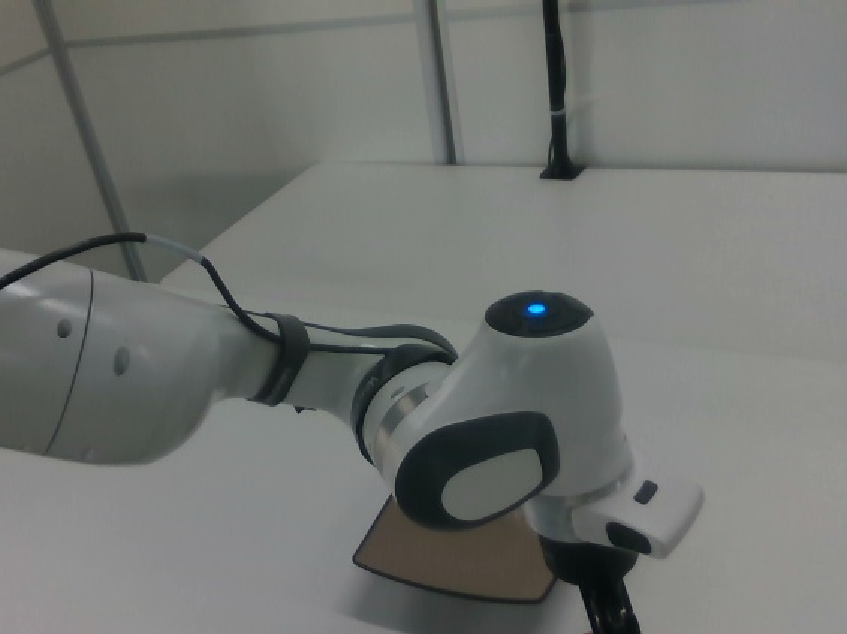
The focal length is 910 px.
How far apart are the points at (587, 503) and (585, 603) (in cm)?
12.6
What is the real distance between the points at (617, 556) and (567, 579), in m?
0.043
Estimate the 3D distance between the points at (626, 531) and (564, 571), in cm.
8.5
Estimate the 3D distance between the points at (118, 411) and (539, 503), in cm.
31.4
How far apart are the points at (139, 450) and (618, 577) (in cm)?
38.2
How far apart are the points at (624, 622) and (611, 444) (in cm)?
14.6
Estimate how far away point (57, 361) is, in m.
0.466
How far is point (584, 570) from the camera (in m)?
0.681
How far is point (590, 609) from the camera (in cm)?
71.7
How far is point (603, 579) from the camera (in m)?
0.684
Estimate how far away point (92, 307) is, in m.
0.488
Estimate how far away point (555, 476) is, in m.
0.623
